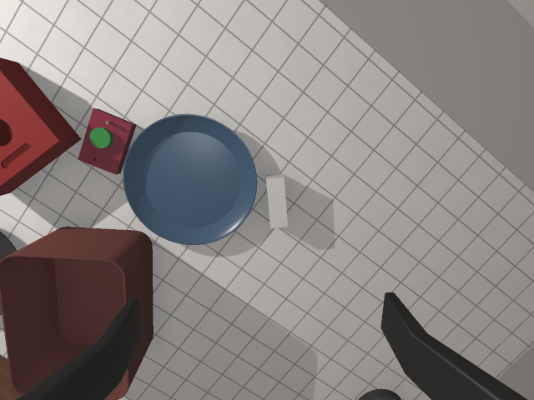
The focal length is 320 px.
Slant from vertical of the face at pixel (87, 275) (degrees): 90°
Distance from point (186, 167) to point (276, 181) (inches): 5.2 inches
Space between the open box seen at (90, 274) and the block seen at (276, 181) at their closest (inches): 7.2 inches
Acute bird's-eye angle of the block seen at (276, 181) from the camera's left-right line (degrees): 85°
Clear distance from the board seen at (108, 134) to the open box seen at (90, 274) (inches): 3.4 inches
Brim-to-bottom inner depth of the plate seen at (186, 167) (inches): 0.5 inches
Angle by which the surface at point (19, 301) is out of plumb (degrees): 0°
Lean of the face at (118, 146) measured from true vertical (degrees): 90°
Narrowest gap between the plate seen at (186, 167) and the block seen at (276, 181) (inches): 0.5 inches
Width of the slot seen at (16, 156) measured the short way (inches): 0.4 inches
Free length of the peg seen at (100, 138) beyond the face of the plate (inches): 0.3 inches
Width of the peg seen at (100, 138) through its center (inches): 1.1 inches
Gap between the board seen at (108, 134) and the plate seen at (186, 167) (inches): 0.2 inches
